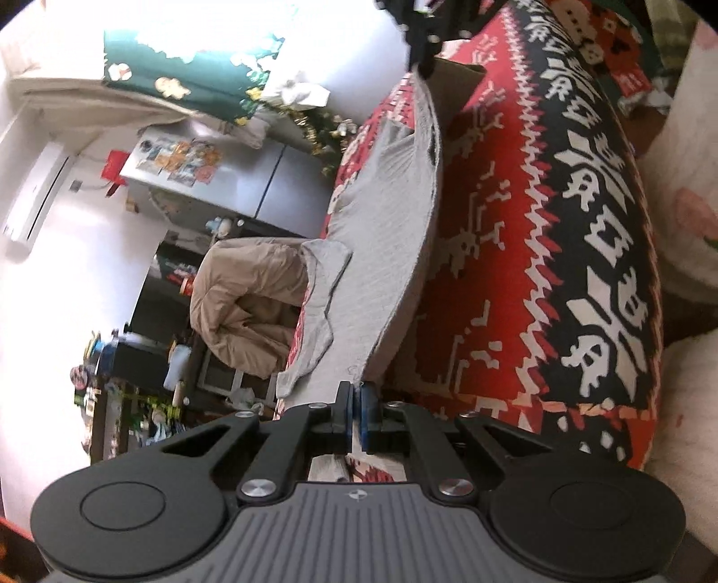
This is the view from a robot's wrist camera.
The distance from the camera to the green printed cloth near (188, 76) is 104.6 cm.
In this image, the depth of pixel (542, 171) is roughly 16.6 cm.
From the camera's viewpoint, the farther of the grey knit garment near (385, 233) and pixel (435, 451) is the grey knit garment near (385, 233).
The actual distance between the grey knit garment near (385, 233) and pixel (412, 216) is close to 5.5 cm.
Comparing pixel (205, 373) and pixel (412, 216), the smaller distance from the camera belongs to pixel (412, 216).
